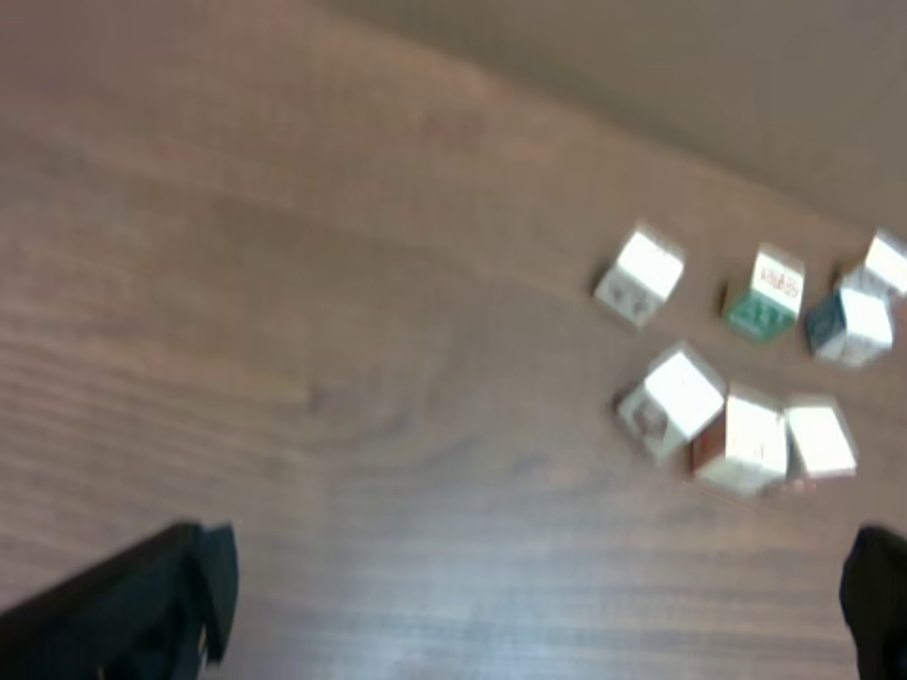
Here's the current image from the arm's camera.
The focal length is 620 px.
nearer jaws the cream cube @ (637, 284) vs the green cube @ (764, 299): The cream cube.
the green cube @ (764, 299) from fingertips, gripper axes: Right: 13.0 cm, down: 4.9 cm and forward: 22.9 cm.
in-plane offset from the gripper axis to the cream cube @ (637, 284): Right: 5.9 cm and down: 3.4 cm.
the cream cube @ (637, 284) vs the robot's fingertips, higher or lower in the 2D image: Higher.
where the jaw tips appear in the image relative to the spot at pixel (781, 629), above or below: Above.
